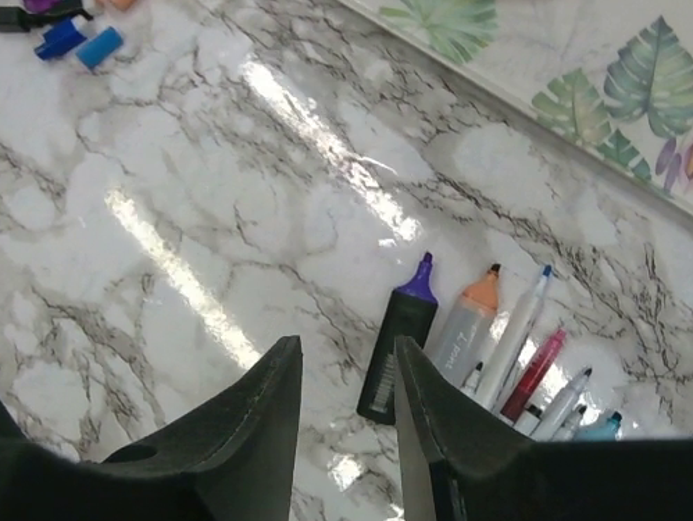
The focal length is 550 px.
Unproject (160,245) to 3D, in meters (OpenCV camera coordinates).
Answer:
(-0.117, -0.009, 0.350)

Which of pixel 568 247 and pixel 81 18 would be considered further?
pixel 81 18

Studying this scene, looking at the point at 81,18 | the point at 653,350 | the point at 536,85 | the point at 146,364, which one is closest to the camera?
the point at 653,350

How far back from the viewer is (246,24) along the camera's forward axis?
0.362 metres

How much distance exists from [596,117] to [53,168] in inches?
13.58

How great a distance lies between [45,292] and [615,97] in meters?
0.372

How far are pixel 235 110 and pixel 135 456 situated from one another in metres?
0.309

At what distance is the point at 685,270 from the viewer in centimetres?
29.5

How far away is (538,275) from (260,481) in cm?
25.2

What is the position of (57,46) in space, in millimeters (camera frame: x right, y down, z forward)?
(-192, -142, 372)

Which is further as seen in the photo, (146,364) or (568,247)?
(146,364)

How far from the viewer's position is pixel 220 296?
33.8 centimetres

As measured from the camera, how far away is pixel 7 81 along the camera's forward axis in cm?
38.6

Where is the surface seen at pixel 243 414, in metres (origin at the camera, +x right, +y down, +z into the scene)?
(-0.017, 0.026, 0.092)

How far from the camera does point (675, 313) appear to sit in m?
0.293

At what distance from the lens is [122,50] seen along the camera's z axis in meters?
0.374

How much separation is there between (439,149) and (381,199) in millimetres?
46

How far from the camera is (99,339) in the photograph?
1.141 ft

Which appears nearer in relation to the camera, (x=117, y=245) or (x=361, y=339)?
(x=361, y=339)

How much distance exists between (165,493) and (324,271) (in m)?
0.279

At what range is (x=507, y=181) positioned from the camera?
0.319 metres

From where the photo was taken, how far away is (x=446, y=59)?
1.057ft

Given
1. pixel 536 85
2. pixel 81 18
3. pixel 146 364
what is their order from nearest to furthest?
1. pixel 536 85
2. pixel 146 364
3. pixel 81 18
